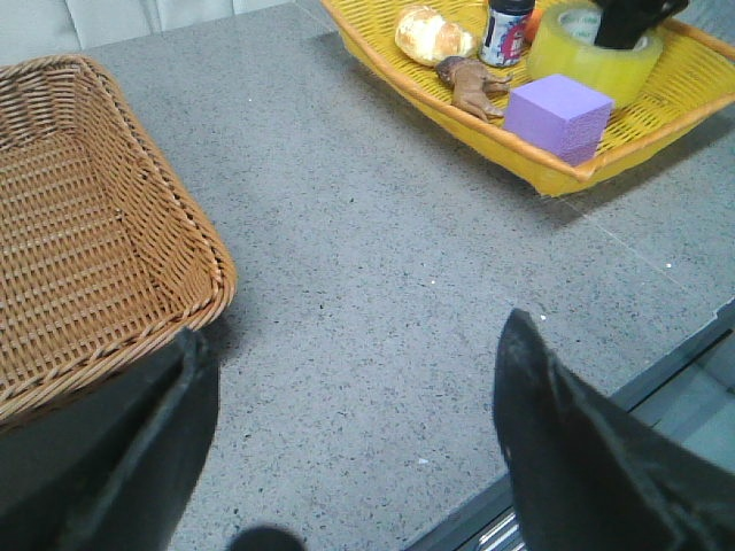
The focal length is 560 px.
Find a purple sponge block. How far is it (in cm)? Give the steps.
Position in the image: (559, 115)
Edge pixels: (511, 93), (601, 136)
Size in the image = sqrt((601 - 511)^2 + (136 - 93)^2) = 100 px
True size ≈ 8.4 cm
Depth = focal length * true size / size in the image = 560 * 8.4 / 100 = 47.0 cm
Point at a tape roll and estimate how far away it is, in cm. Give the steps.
Position in the image: (563, 51)
Edge pixels: (537, 33), (648, 73)
Size in the image = sqrt((648 - 537)^2 + (73 - 33)^2) = 118 px
True size ≈ 10.2 cm
Depth = focal length * true size / size in the image = 560 * 10.2 / 118 = 48.4 cm
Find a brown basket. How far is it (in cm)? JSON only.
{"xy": [116, 263], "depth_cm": 40.0}
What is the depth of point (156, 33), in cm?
68.4
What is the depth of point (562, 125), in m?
0.435
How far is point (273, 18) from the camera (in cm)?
71.9
